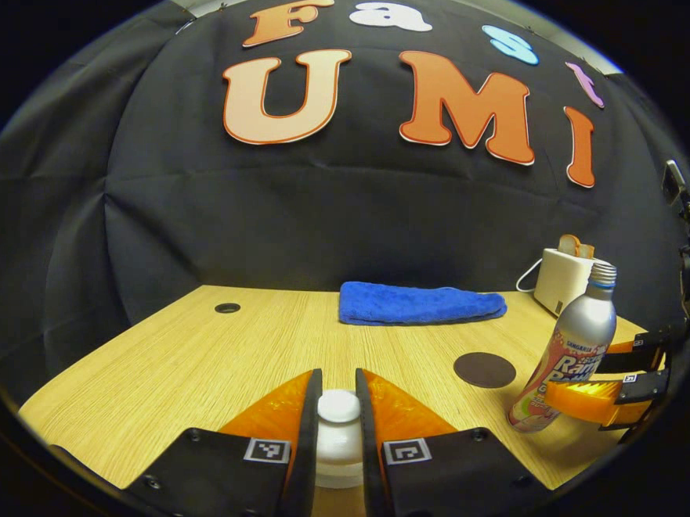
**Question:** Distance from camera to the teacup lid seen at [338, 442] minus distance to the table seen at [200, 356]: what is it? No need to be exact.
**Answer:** -9 in

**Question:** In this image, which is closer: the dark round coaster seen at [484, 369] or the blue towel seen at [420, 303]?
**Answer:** the dark round coaster

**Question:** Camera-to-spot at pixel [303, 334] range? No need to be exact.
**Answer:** 16 in

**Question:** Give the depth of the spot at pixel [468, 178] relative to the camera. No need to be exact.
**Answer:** 20 in

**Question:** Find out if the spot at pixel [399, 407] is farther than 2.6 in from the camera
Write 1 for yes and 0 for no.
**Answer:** 1

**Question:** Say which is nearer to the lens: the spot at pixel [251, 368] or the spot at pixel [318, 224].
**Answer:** the spot at pixel [251, 368]

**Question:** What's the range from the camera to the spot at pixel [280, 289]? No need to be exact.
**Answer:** 24 in

